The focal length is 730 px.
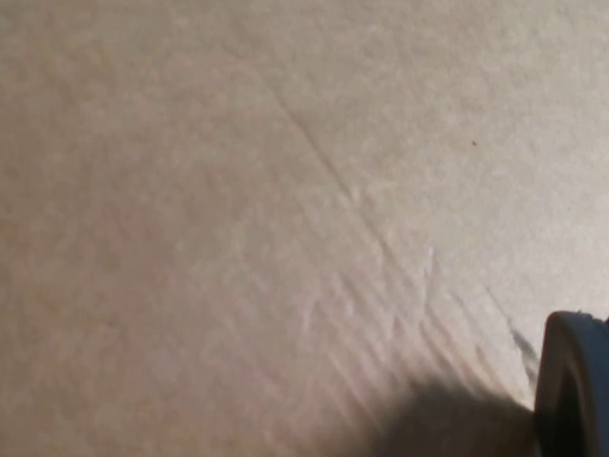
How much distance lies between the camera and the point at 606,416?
8.4cm

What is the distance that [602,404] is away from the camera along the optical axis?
86mm

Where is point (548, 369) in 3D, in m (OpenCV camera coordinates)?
(0.037, 0.021, 0.110)

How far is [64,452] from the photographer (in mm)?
90

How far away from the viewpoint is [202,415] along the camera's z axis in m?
0.100

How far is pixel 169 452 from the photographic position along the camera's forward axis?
95 mm

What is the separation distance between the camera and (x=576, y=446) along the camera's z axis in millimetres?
95

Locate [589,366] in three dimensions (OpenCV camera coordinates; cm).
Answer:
(3.7, 1.8, 9.5)

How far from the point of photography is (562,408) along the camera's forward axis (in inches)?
3.99

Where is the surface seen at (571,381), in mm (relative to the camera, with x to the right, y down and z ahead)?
(36, 20, 97)

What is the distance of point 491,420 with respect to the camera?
12.2cm

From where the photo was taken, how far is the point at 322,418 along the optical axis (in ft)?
0.354
